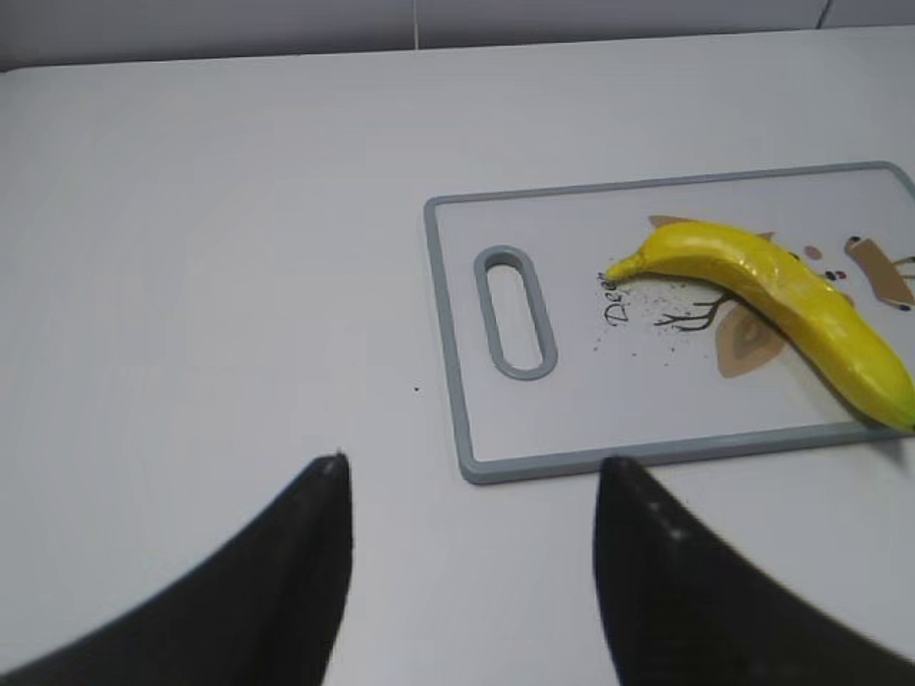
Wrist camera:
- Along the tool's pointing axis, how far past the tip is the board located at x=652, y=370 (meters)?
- 0.273 m
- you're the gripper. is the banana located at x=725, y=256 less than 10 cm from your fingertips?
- nope
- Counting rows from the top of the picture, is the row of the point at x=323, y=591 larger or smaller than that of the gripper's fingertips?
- larger
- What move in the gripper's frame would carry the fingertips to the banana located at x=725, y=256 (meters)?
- right by 0.157 m, down by 0.040 m, forward by 0.315 m
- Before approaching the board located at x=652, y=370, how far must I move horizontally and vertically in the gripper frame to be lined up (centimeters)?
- right by 10.8 cm, down by 9.7 cm
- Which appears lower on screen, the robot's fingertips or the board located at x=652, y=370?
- the robot's fingertips
